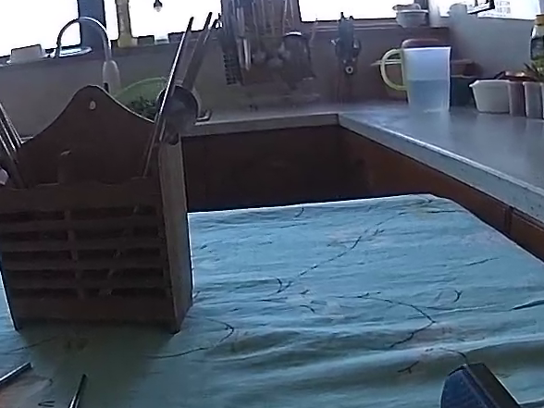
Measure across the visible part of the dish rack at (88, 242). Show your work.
True size ≈ 17.6 cm
Edge pixels: (75, 95), (94, 322)
Apparent size = √((94 − 75)² + (322 − 95)²) = 228 px
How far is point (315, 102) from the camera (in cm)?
169.4
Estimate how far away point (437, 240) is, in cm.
51.0
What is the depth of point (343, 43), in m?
1.690
